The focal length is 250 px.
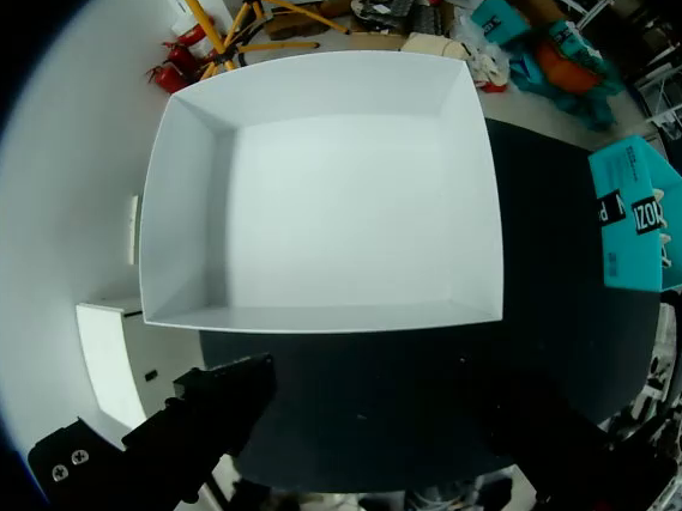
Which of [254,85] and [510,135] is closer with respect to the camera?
[254,85]

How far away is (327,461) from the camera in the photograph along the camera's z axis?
0.331m

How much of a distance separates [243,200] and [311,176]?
0.108 m

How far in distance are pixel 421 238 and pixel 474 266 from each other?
99 mm

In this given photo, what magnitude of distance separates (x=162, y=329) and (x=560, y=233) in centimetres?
99.8

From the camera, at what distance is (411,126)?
0.344 meters

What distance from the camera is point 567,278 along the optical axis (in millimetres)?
313

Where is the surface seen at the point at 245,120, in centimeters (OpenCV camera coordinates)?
(-15.8, -21.9, 34.6)

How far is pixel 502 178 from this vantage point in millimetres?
333

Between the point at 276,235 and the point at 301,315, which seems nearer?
the point at 301,315

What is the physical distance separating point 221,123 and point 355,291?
346mm

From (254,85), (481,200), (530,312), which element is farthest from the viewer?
(530,312)

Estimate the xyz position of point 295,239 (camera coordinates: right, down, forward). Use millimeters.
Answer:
(-64, -22, 351)

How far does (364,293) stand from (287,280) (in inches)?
4.34

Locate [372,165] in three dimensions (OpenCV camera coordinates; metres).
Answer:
(0.043, -0.130, 0.347)

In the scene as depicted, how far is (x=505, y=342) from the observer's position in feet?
1.047

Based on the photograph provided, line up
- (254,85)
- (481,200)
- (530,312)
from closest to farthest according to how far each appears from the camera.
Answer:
(481,200) → (254,85) → (530,312)

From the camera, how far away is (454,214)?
30.7 cm

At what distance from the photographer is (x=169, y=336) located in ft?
1.922

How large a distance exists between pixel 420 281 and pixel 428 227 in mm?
76

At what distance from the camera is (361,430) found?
33.0 cm

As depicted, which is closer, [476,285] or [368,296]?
[476,285]

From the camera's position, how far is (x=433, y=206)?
338 mm
